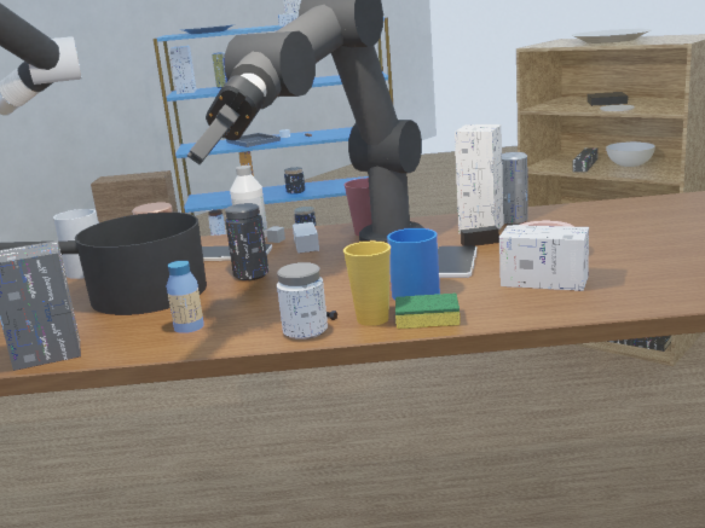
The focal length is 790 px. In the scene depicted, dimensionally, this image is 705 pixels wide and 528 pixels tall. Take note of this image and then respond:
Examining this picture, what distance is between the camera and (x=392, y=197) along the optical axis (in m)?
1.406

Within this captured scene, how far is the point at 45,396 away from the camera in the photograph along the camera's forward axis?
8.631 feet

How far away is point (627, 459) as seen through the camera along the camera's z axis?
78.79 inches

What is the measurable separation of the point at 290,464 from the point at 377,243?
1.146 m

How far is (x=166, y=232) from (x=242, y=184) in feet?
0.705

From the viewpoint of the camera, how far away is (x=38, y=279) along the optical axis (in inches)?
42.09

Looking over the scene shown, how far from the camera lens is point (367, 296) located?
1.114m

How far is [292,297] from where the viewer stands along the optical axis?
3.552 ft

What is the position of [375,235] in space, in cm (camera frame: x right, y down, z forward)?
(4.2, -5.3, 143.5)

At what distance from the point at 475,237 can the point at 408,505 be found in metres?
0.795

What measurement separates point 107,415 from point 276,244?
1.222m

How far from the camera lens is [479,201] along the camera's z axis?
1476 millimetres

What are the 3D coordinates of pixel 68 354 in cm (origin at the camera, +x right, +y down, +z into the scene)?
(-39.9, 12.7, 111.1)

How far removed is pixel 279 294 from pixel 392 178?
39.5 centimetres

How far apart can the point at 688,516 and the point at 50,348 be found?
1433 millimetres

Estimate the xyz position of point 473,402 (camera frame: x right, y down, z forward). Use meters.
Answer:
(0.360, 0.414, 2.343)

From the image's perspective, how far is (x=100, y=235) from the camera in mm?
1369

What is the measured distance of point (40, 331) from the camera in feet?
3.574
